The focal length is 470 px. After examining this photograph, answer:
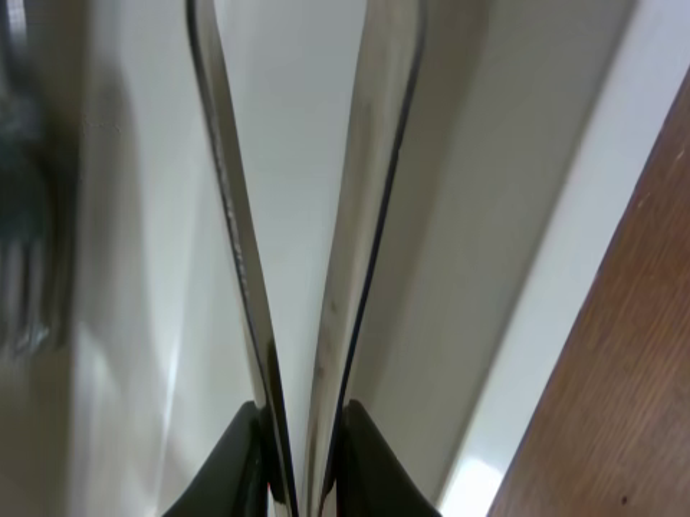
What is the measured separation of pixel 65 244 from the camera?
5.44 inches

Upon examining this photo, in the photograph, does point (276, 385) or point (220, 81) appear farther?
point (276, 385)

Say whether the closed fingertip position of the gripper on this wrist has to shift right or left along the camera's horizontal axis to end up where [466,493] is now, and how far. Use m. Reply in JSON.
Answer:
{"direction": "right", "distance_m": 0.043}

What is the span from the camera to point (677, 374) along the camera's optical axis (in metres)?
0.194

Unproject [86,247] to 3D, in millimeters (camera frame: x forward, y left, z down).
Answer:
(140, 81, -3)

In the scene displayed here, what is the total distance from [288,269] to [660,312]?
140 millimetres

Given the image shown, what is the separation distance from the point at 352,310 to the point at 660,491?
6.66 inches

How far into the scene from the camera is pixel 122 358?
15.5 cm

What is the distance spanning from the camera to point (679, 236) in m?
0.172

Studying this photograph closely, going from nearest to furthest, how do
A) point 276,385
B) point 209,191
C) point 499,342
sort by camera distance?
point 499,342 < point 209,191 < point 276,385

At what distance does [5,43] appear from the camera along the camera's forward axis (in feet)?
0.385

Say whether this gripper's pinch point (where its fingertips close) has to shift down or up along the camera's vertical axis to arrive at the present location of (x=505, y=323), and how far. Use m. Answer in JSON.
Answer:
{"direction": "up", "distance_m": 0.018}

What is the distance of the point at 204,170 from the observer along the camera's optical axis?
0.455 feet

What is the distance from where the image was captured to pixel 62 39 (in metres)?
0.119

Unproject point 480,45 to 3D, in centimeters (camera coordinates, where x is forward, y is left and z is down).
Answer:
(13.6, -3.8, -6.1)

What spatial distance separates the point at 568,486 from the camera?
208 mm

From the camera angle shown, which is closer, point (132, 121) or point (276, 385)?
point (132, 121)

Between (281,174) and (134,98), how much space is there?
0.047 metres

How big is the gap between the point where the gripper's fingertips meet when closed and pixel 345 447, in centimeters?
2.1

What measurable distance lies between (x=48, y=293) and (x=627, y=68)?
6.51 inches

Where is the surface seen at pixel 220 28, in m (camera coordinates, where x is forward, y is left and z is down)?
(0.126, 0.034, -0.064)

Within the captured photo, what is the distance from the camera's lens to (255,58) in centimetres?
13.0

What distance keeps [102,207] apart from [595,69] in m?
0.133

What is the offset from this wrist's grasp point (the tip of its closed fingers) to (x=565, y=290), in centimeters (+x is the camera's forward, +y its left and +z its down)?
(1.8, -6.0, -2.6)

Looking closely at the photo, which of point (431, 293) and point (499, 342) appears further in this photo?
point (431, 293)

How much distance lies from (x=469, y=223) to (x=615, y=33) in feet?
0.185

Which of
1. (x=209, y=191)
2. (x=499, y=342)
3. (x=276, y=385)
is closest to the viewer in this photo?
(x=499, y=342)
